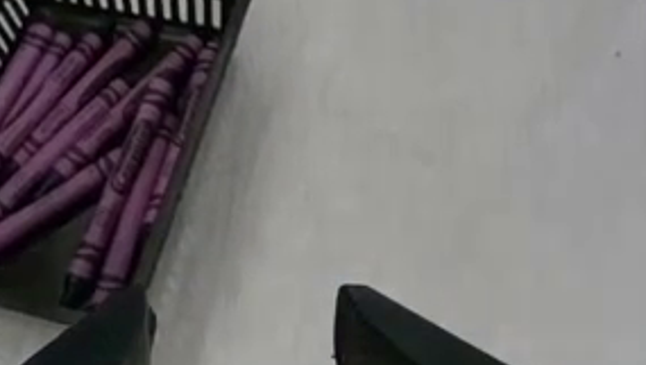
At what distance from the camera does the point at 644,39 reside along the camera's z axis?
12.37 inches

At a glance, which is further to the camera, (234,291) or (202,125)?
(234,291)

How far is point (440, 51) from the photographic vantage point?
305 millimetres

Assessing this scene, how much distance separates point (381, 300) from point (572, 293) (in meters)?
0.167

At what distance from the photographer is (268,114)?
0.929ft

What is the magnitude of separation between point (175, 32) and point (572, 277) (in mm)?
172

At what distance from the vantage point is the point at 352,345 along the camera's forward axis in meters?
0.099

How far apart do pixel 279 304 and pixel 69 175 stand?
0.090 m

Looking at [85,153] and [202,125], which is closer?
[202,125]

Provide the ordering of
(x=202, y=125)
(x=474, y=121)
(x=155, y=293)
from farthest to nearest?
(x=474, y=121)
(x=155, y=293)
(x=202, y=125)

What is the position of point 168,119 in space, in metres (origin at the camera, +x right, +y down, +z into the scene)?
(-0.058, -0.024, 0.268)

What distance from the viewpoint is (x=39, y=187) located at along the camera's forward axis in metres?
0.255

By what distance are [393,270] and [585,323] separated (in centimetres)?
6.0

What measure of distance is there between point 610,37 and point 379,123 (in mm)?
101

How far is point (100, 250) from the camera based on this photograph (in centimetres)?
24.0

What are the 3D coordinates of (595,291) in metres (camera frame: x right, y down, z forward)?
(0.084, 0.035, 0.254)

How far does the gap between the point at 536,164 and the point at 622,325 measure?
0.062 m

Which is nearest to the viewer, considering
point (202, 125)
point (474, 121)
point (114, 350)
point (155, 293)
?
point (114, 350)

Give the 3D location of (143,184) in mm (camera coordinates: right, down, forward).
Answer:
(-63, 1, 253)

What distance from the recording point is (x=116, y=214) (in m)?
0.247

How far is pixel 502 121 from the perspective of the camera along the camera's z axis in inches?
11.35

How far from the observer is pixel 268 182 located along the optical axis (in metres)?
0.267

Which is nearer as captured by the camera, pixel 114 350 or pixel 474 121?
pixel 114 350
